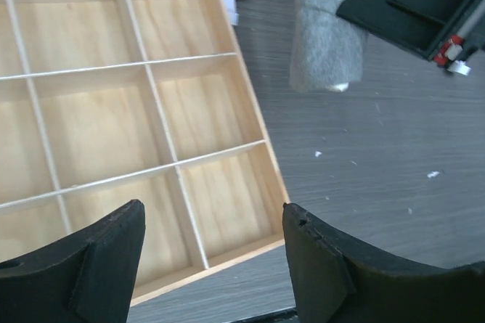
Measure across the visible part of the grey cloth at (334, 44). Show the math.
Real size ≈ 5.9 cm
Opposite edges: (293, 42), (364, 46)
Apparent size = √((364 - 293)² + (46 - 42)²) = 71 px
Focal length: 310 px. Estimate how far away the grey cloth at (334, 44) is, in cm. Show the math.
Distance from the camera = focal length · real size / apparent size = 310 · 5.9 / 71 = 25.8 cm
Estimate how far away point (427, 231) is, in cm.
48.3
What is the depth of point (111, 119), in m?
0.340
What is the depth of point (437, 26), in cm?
22.2
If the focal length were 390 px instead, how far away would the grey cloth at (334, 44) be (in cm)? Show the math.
Distance from the camera = focal length · real size / apparent size = 390 · 5.9 / 71 = 32.4 cm
